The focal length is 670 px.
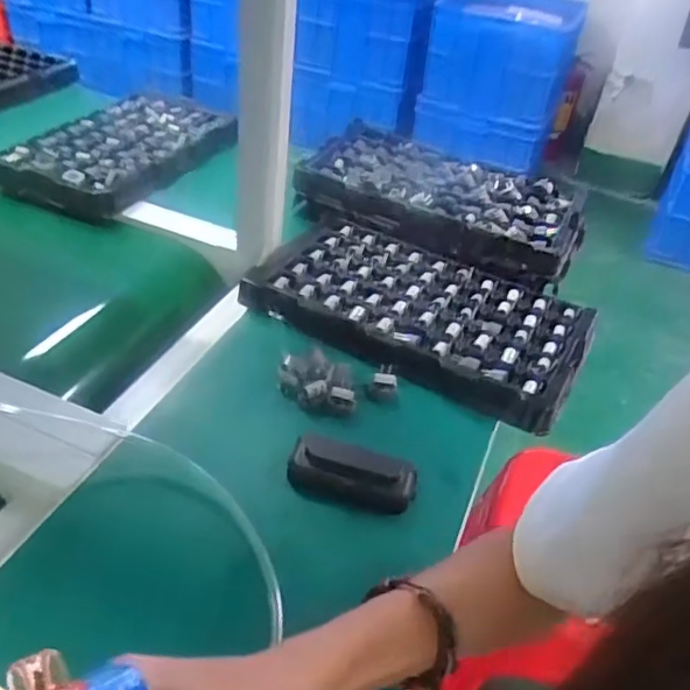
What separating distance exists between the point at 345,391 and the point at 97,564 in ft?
0.85

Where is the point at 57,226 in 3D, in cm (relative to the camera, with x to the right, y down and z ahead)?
(-37.7, -15.5, 88.0)

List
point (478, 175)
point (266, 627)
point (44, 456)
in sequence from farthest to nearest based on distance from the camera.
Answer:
point (478, 175) → point (44, 456) → point (266, 627)

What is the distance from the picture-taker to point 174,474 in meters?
0.56

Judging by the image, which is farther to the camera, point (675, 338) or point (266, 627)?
point (675, 338)

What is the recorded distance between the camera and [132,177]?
3.061 feet

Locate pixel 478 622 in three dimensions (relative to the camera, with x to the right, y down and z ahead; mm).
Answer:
(78, 163, 393)

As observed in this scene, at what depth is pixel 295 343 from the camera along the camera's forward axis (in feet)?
2.30

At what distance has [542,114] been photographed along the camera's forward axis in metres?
2.67

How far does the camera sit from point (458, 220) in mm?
854

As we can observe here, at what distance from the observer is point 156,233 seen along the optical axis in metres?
0.84

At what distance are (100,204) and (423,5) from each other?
216.7 cm

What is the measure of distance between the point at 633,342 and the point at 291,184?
1331 mm

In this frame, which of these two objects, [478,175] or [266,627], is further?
[478,175]

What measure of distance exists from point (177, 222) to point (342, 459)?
0.48 meters

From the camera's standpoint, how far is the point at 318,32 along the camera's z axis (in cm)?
253.1

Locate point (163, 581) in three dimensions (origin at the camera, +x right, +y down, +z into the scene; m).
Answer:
(-0.137, 0.179, 0.508)

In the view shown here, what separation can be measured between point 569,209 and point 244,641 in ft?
2.20

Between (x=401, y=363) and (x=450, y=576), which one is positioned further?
(x=401, y=363)

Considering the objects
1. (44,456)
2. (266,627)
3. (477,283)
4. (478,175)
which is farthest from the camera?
(478,175)

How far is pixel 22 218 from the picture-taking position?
2.950 feet

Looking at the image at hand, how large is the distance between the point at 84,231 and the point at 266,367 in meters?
0.36

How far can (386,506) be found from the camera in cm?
55.5
